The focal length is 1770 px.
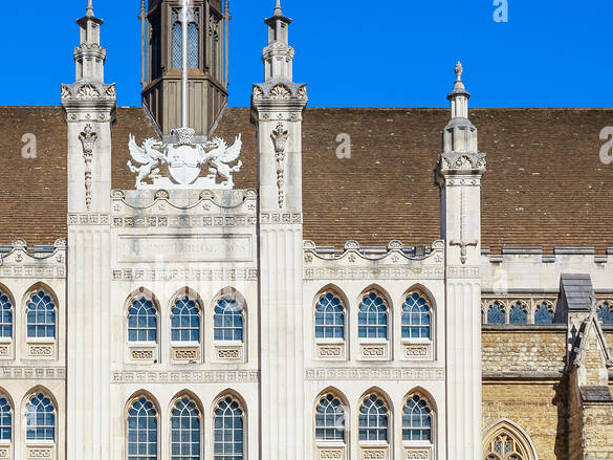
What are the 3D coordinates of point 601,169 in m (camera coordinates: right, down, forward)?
(9.40, -1.92, 57.53)

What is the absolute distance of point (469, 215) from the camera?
142 feet

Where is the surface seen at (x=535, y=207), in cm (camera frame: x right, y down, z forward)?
(709, -67, 5567)

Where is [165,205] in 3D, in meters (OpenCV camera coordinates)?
(-3.42, -0.59, 42.91)

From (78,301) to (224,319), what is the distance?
11.6 feet

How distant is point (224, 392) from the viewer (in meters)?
42.0

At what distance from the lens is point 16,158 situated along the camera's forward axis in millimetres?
56014

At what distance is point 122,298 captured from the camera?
139 ft

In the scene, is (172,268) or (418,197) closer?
(172,268)

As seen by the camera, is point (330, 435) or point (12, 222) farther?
point (12, 222)

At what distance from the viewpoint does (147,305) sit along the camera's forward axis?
42.5m

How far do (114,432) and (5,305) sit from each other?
13.4ft

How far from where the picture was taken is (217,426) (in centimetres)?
4210

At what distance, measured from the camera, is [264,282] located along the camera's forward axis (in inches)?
1671

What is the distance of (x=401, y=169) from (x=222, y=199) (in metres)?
14.5

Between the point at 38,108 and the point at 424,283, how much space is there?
65.3ft

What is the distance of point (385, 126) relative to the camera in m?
58.6

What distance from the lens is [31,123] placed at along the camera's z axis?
189ft

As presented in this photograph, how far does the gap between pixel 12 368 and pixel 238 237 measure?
6.28 meters

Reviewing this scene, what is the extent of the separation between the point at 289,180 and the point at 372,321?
393 cm
